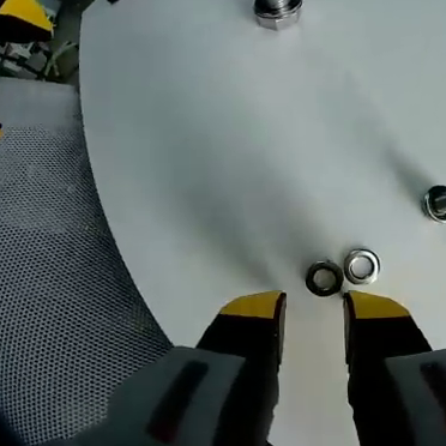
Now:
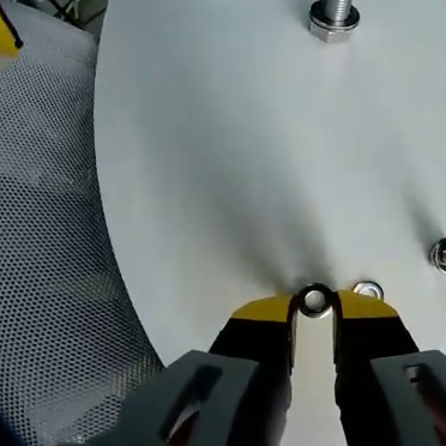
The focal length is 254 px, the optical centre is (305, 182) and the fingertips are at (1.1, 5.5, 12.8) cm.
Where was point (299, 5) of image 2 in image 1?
[244, 4]
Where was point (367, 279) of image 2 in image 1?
[360, 247]
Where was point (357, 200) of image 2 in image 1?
[338, 172]
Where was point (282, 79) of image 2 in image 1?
[243, 76]
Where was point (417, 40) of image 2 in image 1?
[367, 2]
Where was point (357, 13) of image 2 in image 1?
out of view
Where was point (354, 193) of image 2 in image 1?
[333, 165]
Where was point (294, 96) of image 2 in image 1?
[257, 88]
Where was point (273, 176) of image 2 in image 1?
[256, 169]
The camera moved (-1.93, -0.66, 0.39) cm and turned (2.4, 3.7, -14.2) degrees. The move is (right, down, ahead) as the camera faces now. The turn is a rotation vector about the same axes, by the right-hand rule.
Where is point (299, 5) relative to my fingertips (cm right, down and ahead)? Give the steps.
In image 1: (244, 4)
Lens distortion: significant, but it mostly cancels in the depth
Without the rotation = (244, 4) rotated by (-2.4, -3.7, 14.2) degrees = (272, 6)
Shift in x = 272 − 299 = -27 px
Pixels from centre = 272 − 305 = -33 px
Depth = (focal length × move right − pixels from centre × move ahead) / shift = (254 × (-1.93) − (-33) × 0.39) / (-27) = (-490.22 − (-12.87)) / (-27) = -477.35 / (-27) = 17.7 cm
Right of the camera ≈ -0.5 cm
Down from the camera ≈ -15.0 cm
Offset = (right, down, depth) − fingertips = (-0.5, -15.0, 17.7) − (1.1, 5.5, 12.8) = (-1.6, -20.5, 4.9) cm
Would closing now pinch that exact spot? no
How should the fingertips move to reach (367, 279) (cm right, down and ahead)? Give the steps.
In image 1: (360, 247)
Lens distortion: too large to triangulate
Estimated depth ≈ 12.6 cm
Right of the camera ≈ 3.4 cm
Down from the camera ≈ 5.2 cm
Offset = (right, down, depth) − fingertips = (3.4, 5.2, 12.6) − (1.1, 5.5, 12.8) = (2.3, -0.3, -0.2) cm
Would closing now pinch that exact spot? maybe
